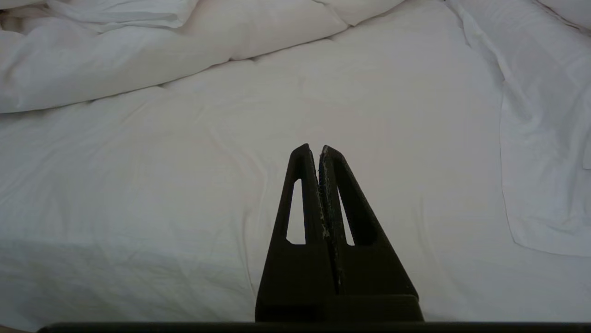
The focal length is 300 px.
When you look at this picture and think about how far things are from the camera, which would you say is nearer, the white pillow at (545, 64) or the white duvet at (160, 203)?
white duvet
